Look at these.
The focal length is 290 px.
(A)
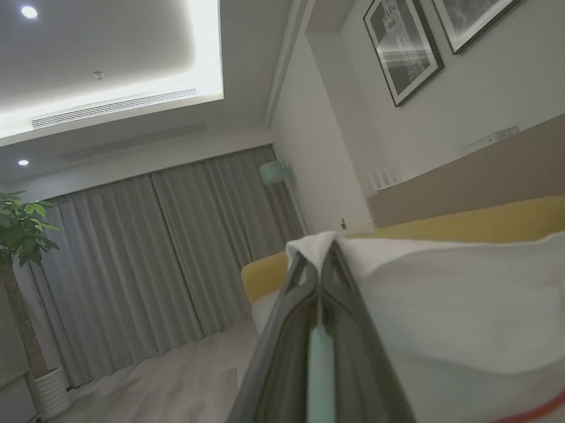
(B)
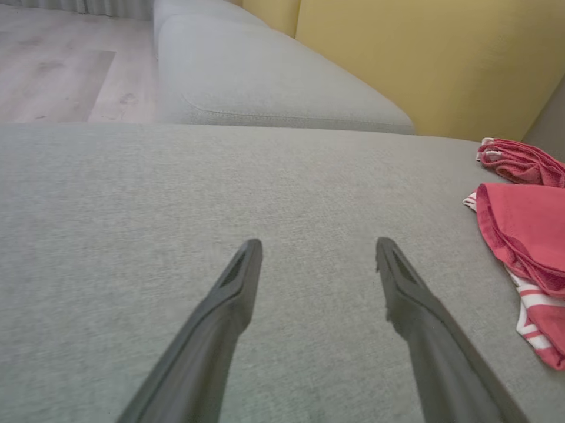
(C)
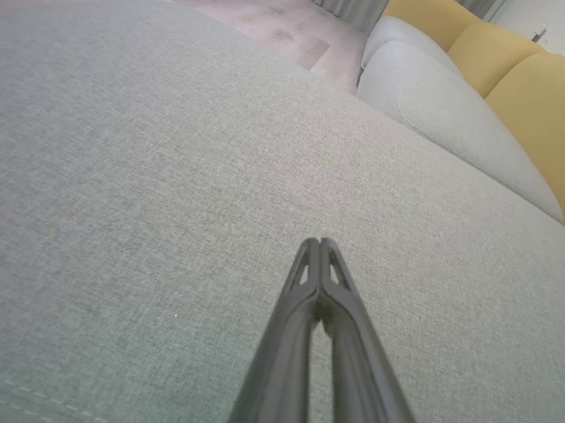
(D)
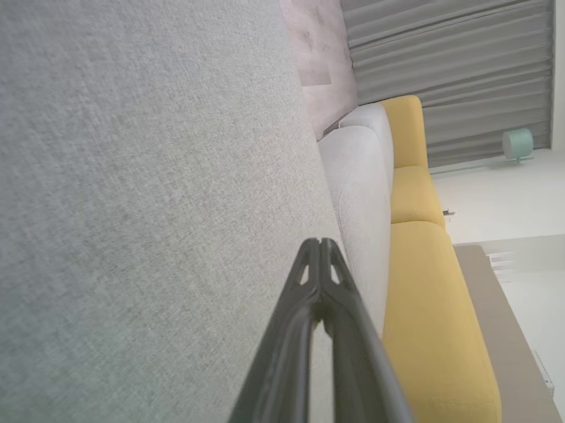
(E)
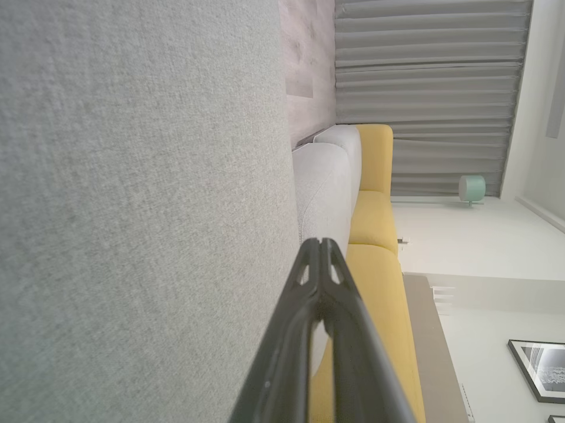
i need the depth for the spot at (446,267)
about 6.4 feet
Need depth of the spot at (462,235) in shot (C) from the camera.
about 0.8 feet
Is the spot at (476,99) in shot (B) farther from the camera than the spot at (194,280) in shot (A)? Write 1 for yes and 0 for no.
0
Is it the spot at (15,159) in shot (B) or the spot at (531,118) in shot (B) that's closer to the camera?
the spot at (15,159) in shot (B)
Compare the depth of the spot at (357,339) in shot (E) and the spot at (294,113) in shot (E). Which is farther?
the spot at (294,113) in shot (E)
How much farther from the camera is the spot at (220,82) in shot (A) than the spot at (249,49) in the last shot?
8.4 feet
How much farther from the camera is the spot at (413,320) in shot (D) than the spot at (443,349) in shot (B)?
2.9 feet
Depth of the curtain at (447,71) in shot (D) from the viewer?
about 9.9 feet
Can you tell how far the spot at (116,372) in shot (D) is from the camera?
about 0.4 feet
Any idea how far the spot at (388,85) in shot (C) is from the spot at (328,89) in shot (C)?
about 1.6 feet
